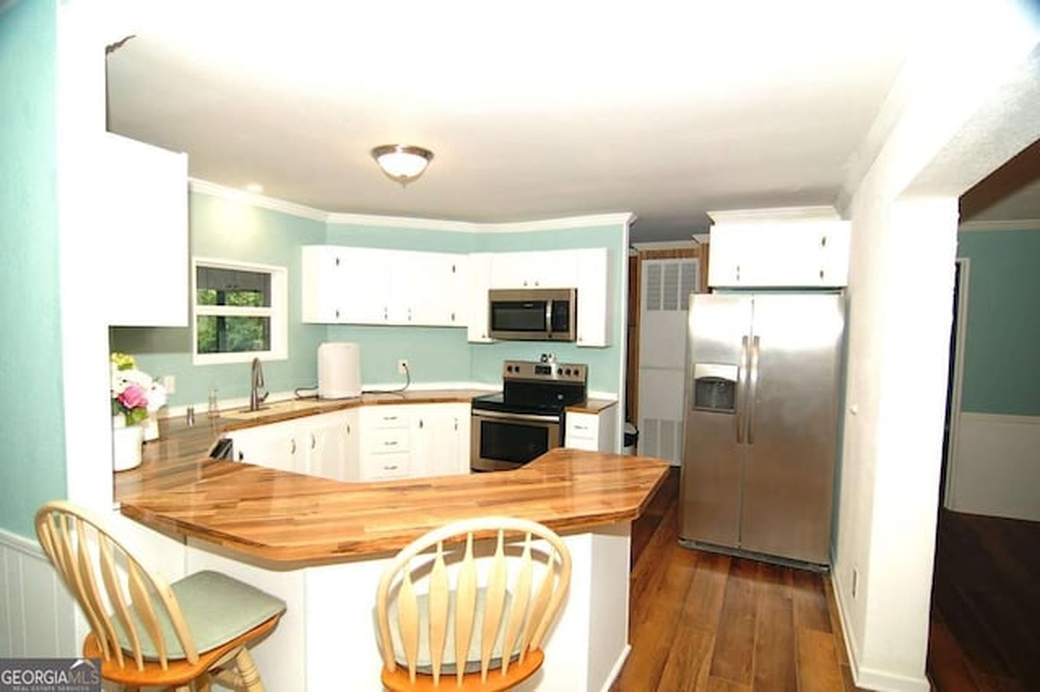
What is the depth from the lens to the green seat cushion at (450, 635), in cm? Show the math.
Edge pixels: (391, 640), (518, 640)
Actual size across the view ≈ 31.8 cm
Size in the image = 518 - 391 = 127 px
Focal length ≈ 560 px
Depth = focal length × actual size / size in the image = 560 × 31.8 / 127 = 140.2 cm
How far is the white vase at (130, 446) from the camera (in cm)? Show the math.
Edge pixels: (128, 426), (128, 470)
Actual size across the view ≈ 17.3 cm
Size in the image = 470 - 426 = 44 px
Depth = focal length × actual size / size in the image = 560 × 17.3 / 44 = 220.2 cm
